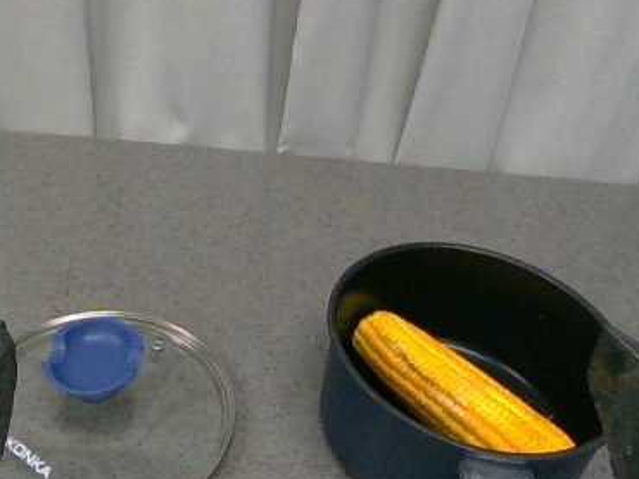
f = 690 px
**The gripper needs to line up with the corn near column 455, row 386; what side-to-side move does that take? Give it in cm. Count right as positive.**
+11

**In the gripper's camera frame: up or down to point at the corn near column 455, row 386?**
down

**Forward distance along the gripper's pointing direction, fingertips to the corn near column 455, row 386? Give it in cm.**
21

